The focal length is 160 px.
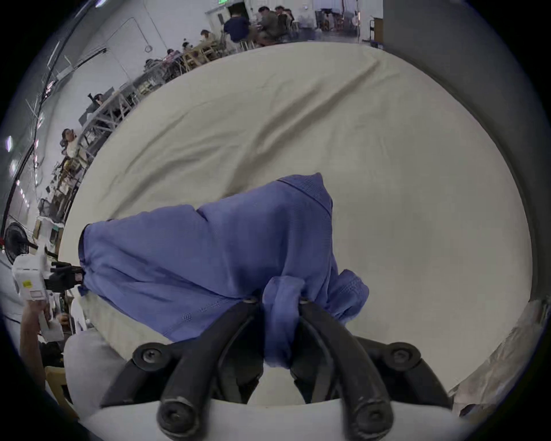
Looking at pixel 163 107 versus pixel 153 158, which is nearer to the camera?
pixel 153 158

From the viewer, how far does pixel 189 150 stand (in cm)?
23.9

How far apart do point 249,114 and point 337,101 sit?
0.160 meters

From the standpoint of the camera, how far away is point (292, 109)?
0.767 feet

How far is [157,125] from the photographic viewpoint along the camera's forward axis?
0.348m

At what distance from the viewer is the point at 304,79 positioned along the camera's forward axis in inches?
11.38

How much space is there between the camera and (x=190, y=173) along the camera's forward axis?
213mm

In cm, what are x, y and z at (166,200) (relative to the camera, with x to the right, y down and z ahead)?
(-16.0, -3.0, 20.4)

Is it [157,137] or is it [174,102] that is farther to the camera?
[174,102]

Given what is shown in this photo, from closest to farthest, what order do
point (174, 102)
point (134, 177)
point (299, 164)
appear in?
point (299, 164)
point (134, 177)
point (174, 102)

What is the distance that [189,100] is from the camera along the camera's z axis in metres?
0.369

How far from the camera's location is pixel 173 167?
0.758 feet

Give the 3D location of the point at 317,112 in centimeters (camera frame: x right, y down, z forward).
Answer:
(6.8, -17.4, 22.0)

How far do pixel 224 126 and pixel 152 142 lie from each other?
22.8 centimetres

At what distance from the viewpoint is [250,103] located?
26.7 cm

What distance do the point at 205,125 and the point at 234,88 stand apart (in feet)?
0.562

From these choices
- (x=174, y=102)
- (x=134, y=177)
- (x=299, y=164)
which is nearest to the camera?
(x=299, y=164)

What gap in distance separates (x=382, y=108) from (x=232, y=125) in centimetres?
27.3

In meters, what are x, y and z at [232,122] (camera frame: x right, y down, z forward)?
(-0.075, -0.173, 0.248)

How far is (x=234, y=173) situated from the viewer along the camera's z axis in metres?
0.196

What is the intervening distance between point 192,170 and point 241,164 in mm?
82

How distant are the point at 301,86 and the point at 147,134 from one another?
17.38 inches

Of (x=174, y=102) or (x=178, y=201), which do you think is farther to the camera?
(x=174, y=102)
